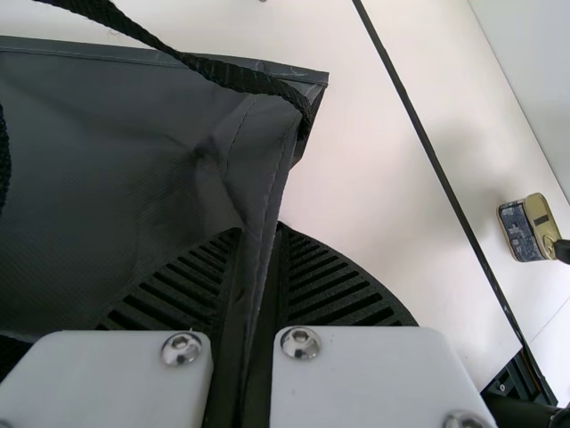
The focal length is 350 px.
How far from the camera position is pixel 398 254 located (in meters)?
0.435

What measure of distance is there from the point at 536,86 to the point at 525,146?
0.112m

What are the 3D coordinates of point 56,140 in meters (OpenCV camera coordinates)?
(-0.173, -0.051, 0.261)

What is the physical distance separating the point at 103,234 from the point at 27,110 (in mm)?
118

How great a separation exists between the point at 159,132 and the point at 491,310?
0.486m

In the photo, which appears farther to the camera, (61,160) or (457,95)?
(457,95)

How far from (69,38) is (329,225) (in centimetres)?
31.9

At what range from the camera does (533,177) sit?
61.8 centimetres

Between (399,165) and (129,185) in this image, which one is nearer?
(129,185)

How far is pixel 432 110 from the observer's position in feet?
1.758

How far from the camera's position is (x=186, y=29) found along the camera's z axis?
1.243ft

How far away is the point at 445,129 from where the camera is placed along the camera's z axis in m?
0.538

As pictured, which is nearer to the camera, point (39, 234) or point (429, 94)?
point (39, 234)

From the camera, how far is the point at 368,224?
425 millimetres

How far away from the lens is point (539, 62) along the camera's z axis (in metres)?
0.617

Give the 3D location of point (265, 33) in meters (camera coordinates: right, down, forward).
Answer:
(-0.024, -0.216, 0.426)

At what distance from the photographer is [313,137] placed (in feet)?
1.379

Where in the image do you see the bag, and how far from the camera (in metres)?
[107,178], 0.264 metres
